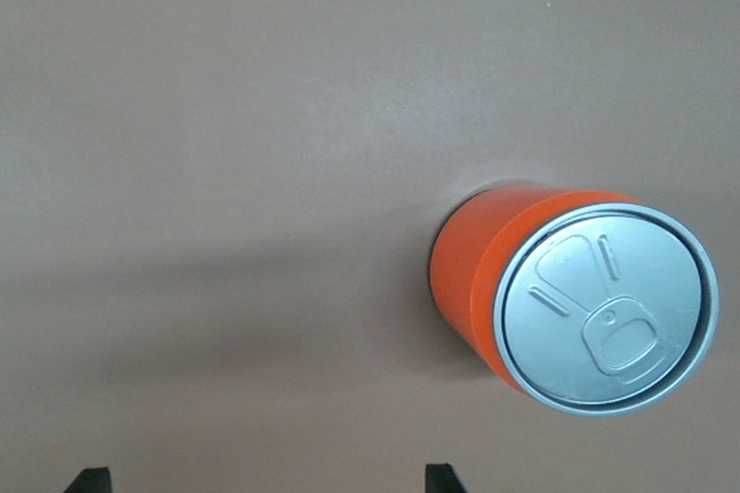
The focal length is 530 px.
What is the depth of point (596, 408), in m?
0.412
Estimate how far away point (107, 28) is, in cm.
56.2
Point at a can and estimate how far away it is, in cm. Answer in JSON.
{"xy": [583, 292], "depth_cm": 39.0}
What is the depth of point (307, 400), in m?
0.632
